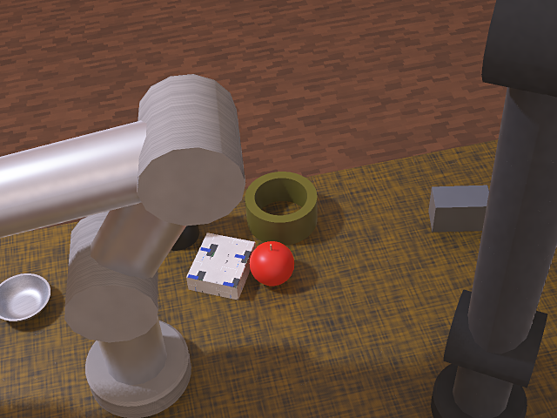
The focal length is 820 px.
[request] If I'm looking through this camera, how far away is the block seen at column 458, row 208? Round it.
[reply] 1.15m
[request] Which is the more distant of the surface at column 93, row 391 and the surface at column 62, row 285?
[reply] the surface at column 62, row 285
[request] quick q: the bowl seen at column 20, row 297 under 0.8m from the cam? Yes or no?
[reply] no
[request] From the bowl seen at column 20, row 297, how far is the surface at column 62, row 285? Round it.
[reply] 0.06m
